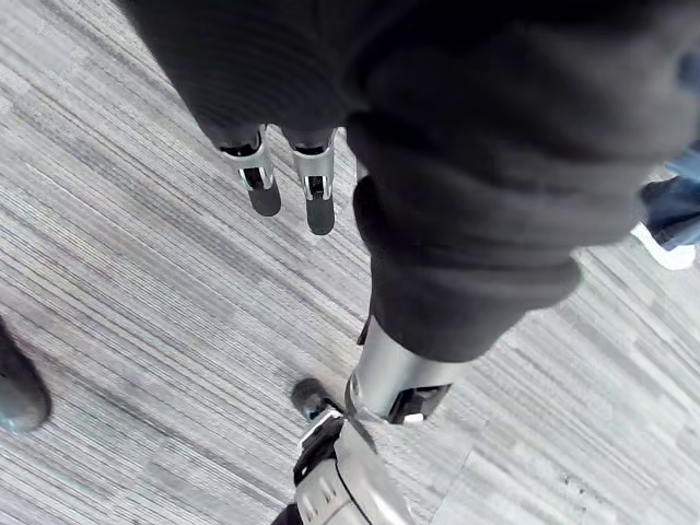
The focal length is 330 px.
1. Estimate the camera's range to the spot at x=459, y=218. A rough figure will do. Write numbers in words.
Seven centimetres.
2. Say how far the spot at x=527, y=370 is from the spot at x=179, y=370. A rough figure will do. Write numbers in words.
Sixty-five centimetres.
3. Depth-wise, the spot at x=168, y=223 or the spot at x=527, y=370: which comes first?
The spot at x=168, y=223.
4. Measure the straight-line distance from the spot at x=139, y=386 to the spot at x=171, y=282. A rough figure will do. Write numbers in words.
Seventeen centimetres.
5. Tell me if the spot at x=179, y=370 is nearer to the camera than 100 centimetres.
Yes.
